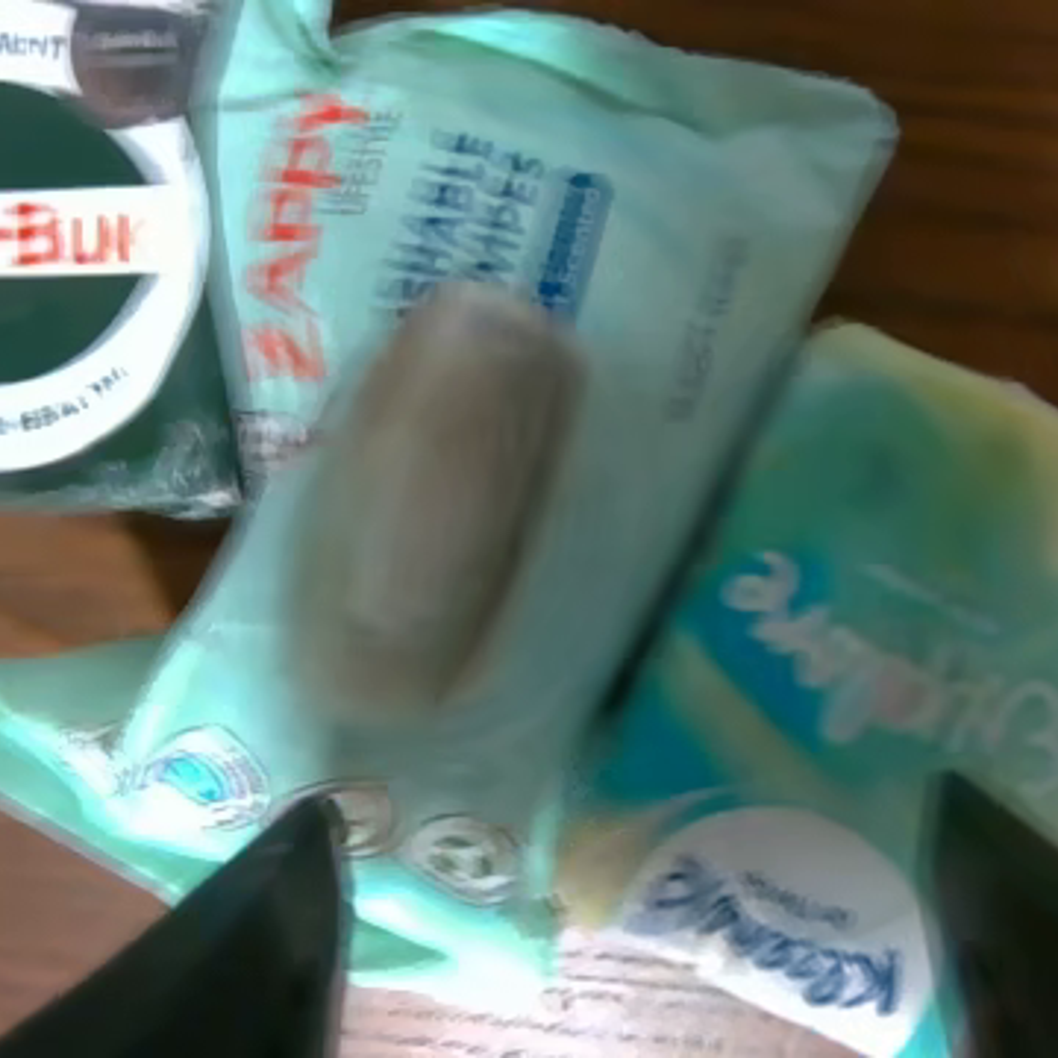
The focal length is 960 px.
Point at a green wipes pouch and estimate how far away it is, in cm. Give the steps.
Location: (959, 559)
Endpoints: (725, 988), (1043, 405)
Apparent size = √((1043 − 725)² + (988 − 405)²) = 664 px
Actual size ≈ 7.3 cm
Depth = focal length × actual size ÷ apparent size = 960 × 7.3 ÷ 664 = 10.6 cm
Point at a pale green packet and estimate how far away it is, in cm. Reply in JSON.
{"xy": [595, 171], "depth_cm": 9.8}
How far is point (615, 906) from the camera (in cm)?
10.4
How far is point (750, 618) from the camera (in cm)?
10.1
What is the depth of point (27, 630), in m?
0.138
